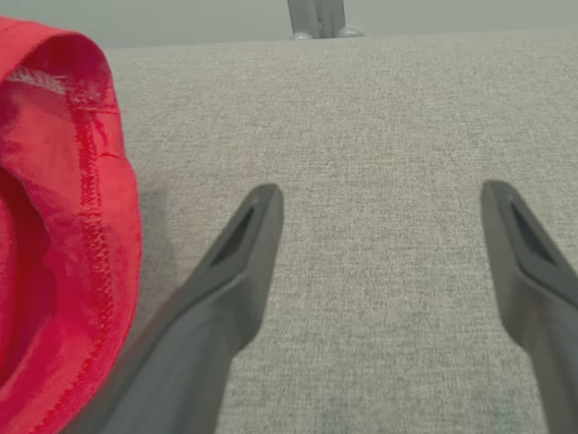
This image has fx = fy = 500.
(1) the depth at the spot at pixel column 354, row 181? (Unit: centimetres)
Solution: ~22.3 centimetres
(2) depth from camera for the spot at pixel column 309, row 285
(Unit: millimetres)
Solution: ~186 millimetres
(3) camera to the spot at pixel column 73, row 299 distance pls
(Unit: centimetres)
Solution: ~17.6 centimetres
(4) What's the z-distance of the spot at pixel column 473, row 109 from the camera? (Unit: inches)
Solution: ~10.0 inches
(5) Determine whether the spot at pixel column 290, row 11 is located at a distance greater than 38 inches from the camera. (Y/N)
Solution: N
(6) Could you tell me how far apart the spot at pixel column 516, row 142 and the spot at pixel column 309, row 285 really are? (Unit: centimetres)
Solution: ~12.6 centimetres
